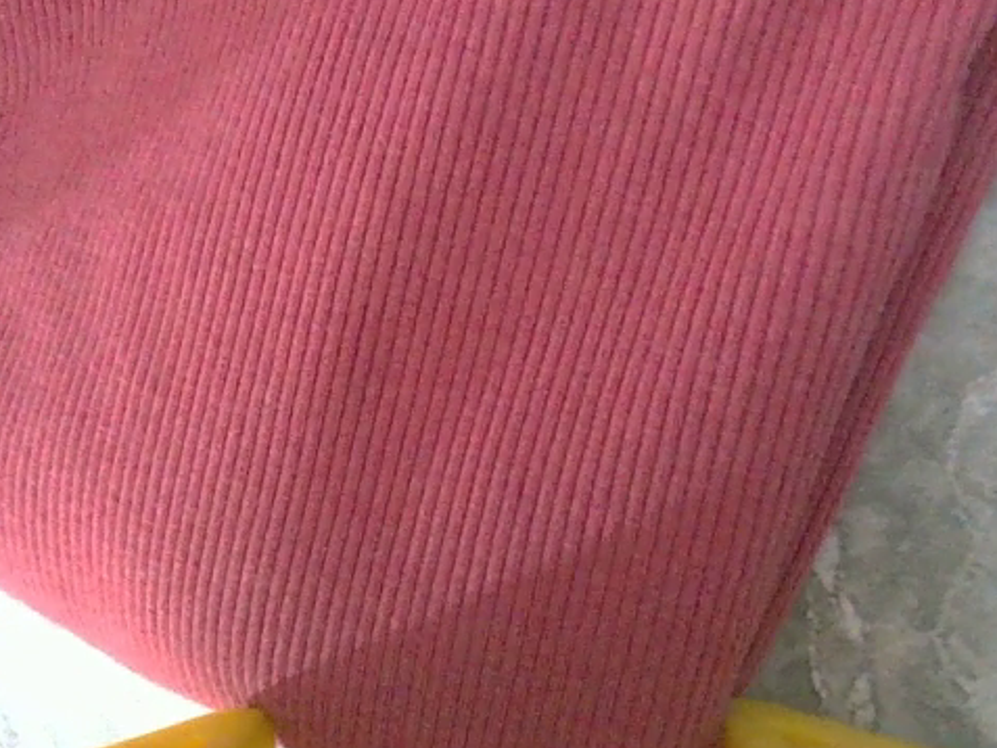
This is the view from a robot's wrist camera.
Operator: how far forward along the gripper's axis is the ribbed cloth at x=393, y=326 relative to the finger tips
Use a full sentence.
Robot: Counting only the direction the gripper points, the ribbed cloth at x=393, y=326 is ahead of the jaw tips by 1.1 cm.
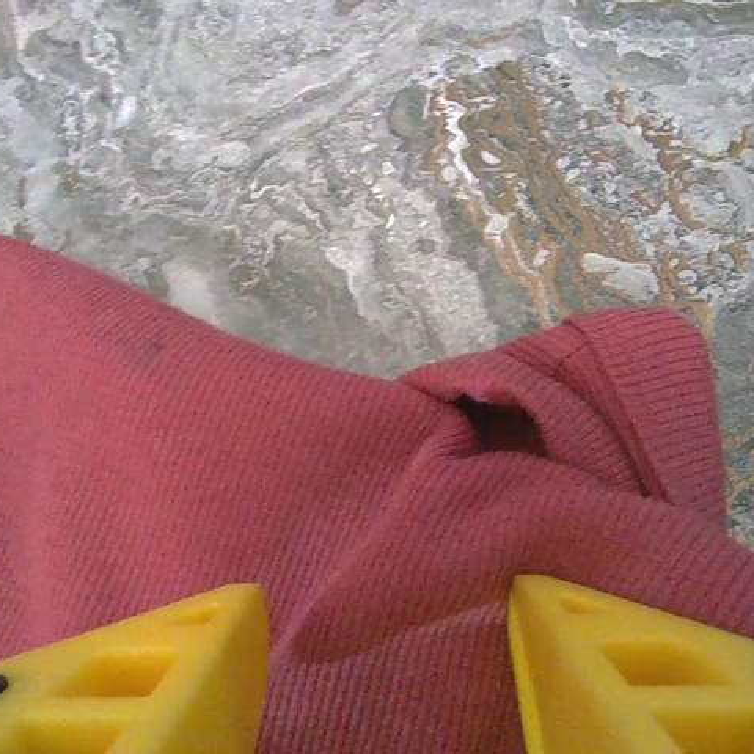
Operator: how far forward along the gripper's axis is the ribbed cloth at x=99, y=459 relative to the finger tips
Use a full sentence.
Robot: Counting only the direction the gripper points, the ribbed cloth at x=99, y=459 is ahead of the jaw tips by 3.9 cm.
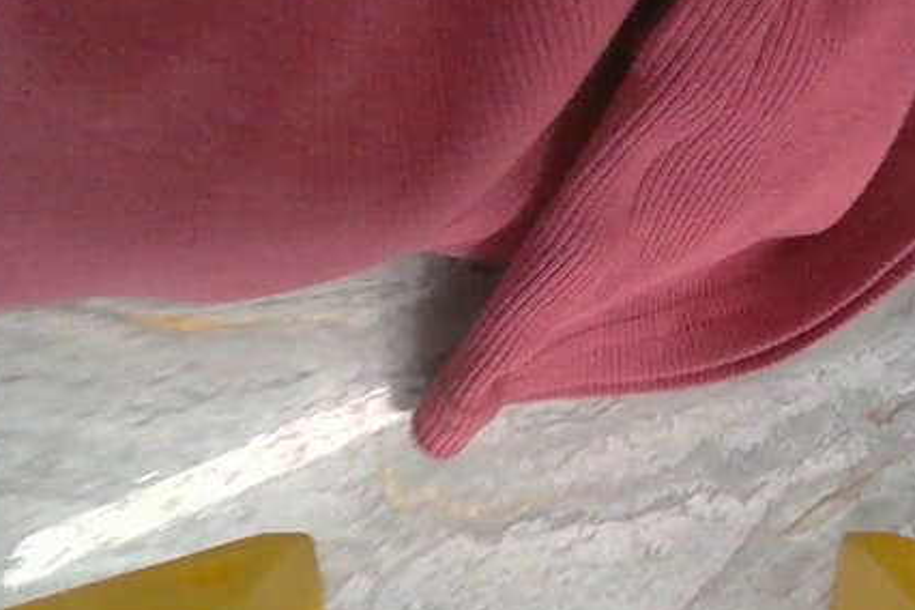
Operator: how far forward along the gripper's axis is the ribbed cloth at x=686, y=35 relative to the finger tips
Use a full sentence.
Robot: Counting only the direction the gripper points, the ribbed cloth at x=686, y=35 is ahead of the jaw tips by 4.3 cm.
